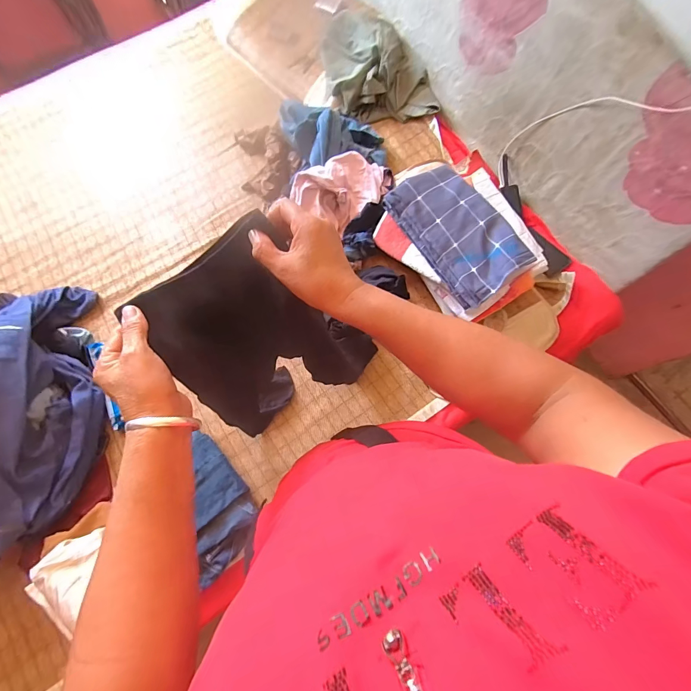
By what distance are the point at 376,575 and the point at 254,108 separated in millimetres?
1510

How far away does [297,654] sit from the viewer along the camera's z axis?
0.175 metres

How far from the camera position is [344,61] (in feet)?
3.673

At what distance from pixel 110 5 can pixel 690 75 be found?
2.263 m

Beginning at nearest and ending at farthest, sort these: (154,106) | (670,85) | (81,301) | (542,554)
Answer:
(542,554) < (670,85) < (81,301) < (154,106)

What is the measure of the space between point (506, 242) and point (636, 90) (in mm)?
393

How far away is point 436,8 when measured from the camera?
101.5 cm

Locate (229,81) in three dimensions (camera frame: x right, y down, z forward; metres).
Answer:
(-0.419, -0.955, 1.298)

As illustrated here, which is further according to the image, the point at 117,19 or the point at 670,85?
the point at 117,19

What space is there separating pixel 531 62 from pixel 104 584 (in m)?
1.259

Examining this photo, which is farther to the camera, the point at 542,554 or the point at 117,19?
the point at 117,19

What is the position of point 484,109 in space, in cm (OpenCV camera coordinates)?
(40.3, -68.2, 104.0)

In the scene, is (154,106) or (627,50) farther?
(154,106)

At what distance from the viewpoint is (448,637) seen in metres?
0.150

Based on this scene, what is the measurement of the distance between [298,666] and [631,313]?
131.9cm

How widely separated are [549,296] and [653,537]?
100.6cm

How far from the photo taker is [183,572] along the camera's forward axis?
0.952 feet

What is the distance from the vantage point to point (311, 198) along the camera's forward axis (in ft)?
3.183

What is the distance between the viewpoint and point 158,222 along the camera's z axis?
1.116 metres

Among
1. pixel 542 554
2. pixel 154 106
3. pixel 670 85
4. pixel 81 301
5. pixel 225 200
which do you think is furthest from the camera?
pixel 154 106

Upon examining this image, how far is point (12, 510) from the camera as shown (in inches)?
28.94

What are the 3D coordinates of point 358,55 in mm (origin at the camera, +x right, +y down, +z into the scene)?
(40, -910, 1128)

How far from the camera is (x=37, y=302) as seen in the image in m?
0.919
